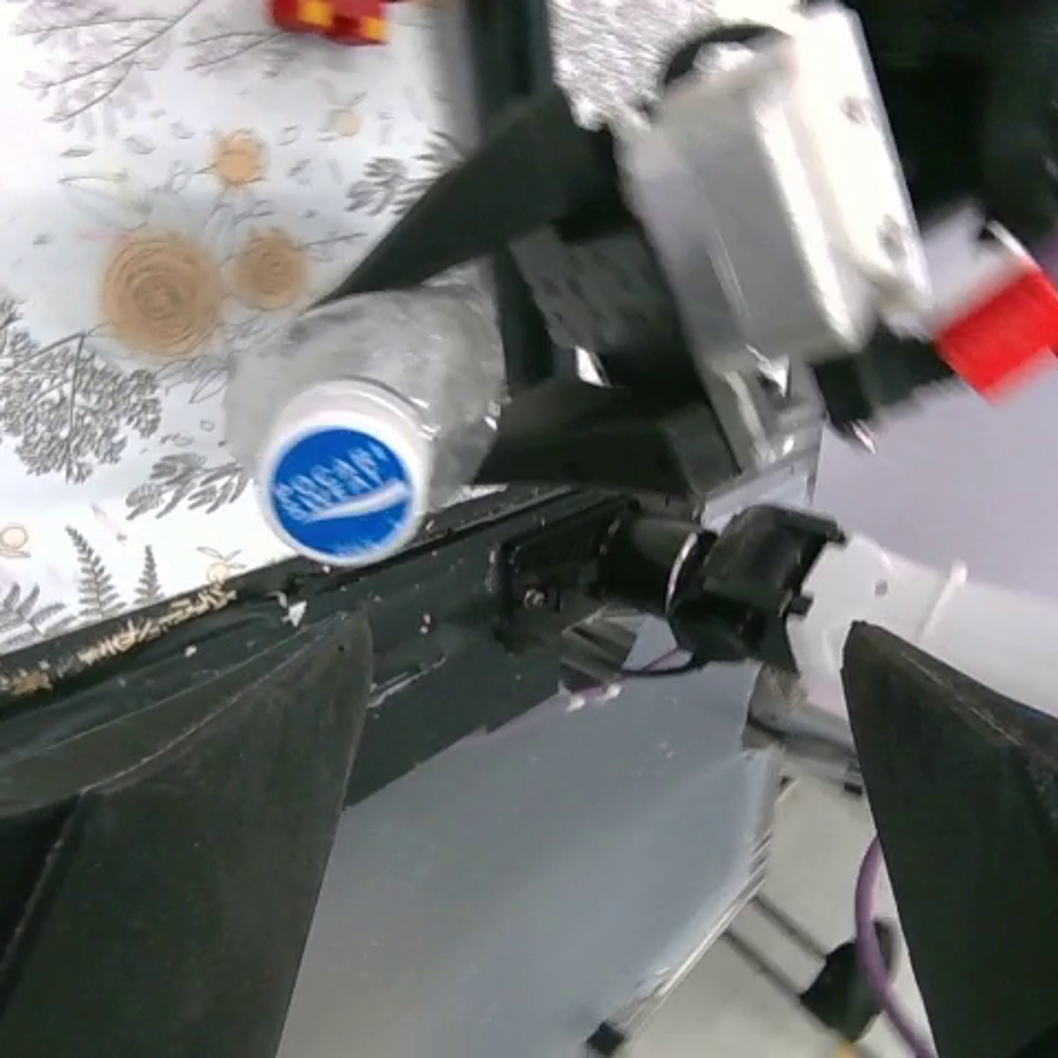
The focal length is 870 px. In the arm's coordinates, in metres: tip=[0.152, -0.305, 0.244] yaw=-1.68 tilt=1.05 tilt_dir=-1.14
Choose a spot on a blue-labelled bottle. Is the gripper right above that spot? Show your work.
Blue-labelled bottle: at (360, 417)
Going straight down, the gripper lands at: (9, 430)
Error right in the picture: about -0.010 m (measured parallel to the ground, though from here the point appears right of the landing spot)
Error up in the picture: about 0.035 m
Picture right, in the arm's axes = (cos(yaw), sin(yaw)) = (cos(-1.68), sin(-1.68)) = (-0.109, -0.994)
Picture up, in the arm's axes = (-sin(yaw), cos(yaw)) = (0.994, -0.109)
Move = error right * picture right + error up * picture up = -0.010 * (-0.109, -0.994) + 0.035 * (0.994, -0.109) = (0.036, 0.006) m
Goal = tip + move = (0.152, -0.305) + (0.036, 0.006) = (0.188, -0.299) m
Distance to move = sqrt(0.036^2 + 0.006^2) = 0.036 m
Lined up (within 0.02 m)? 0.036 >= 0.02, so no
